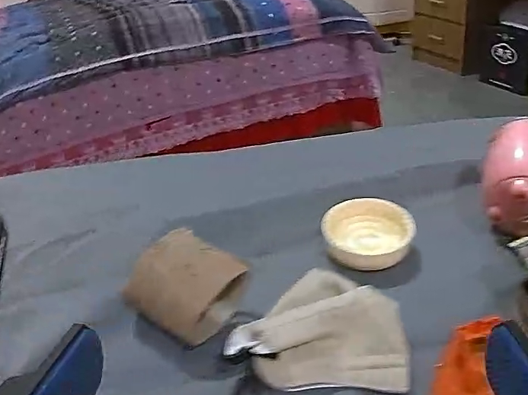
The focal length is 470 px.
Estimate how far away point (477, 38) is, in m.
2.182
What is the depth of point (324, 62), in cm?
122.6
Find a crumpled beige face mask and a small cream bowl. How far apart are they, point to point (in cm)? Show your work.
Crumpled beige face mask: pixel (336, 340), depth ≈ 24.0 cm
Small cream bowl: pixel (368, 234), depth ≈ 32.3 cm
Offset in the image plane ≈ 5.8 cm
Depth offset = 32.3 − 24.0 = 8.3 cm
Total distance = √(offset in the image plane² + depth offset²) = √(5.8² + 8.3²) = 10.1 cm
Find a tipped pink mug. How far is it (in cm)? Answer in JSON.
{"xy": [526, 174], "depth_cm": 29.5}
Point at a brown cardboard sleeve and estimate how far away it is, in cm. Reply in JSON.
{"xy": [187, 273], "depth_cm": 25.5}
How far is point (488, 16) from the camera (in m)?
2.133
